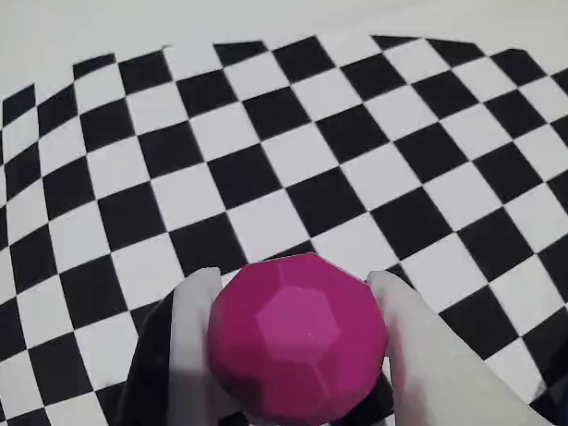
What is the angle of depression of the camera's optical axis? 61°.
